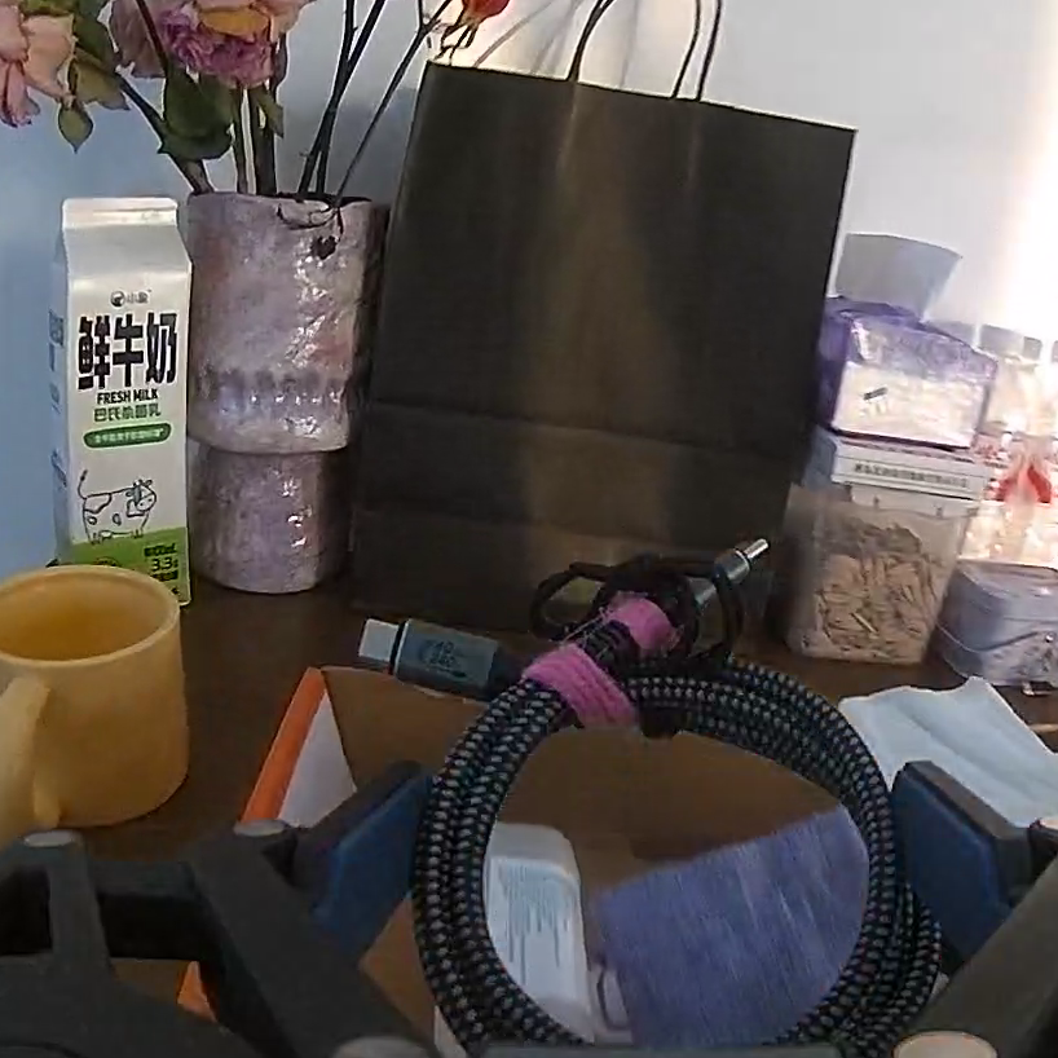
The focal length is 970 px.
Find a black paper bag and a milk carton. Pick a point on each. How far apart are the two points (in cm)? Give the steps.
Black paper bag: at (609, 378), depth ≈ 55.7 cm
Milk carton: at (120, 391), depth ≈ 45.9 cm
Offset in the image plane ≈ 26.2 cm
Depth offset = 55.7 - 45.9 = 9.8 cm
Straight-line distance = √(offset in the image plane² + depth offset²) = √(26.2² + 9.8²) = 28.0 cm
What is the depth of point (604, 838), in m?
0.389
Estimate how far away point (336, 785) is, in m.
0.342
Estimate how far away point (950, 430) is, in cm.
56.6
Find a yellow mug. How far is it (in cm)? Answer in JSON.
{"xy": [73, 702], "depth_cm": 30.6}
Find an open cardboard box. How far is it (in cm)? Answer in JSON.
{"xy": [312, 754], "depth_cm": 31.9}
